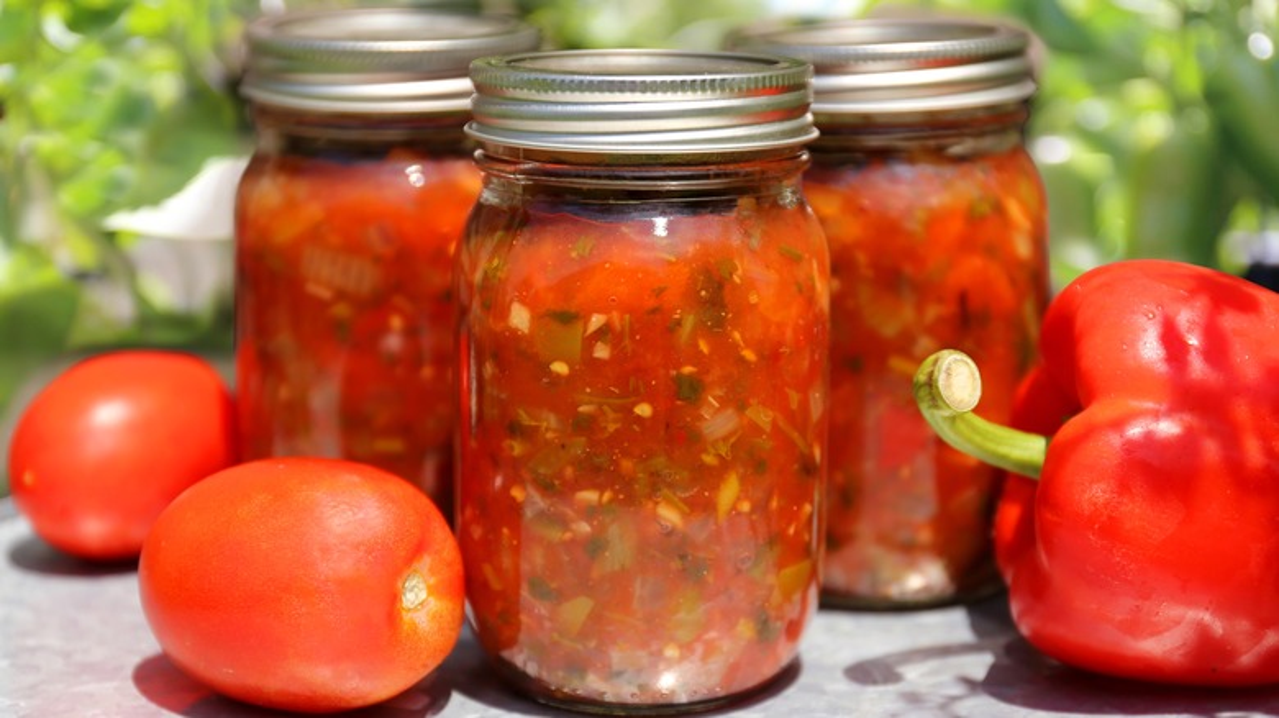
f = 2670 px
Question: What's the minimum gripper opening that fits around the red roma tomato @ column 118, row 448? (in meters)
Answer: The red roma tomato @ column 118, row 448: about 0.041 meters.

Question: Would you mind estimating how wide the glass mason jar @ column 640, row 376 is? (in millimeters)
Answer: Around 75 millimeters, I'd say.

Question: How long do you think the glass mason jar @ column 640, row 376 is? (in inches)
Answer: That's around 5.4 inches.

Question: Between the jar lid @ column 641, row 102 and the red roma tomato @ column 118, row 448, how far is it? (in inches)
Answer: Best guess: 7.0 inches.

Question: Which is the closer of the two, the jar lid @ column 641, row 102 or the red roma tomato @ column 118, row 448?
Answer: That would be the jar lid.

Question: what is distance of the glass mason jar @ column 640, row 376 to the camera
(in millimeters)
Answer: 547 millimeters from the camera.

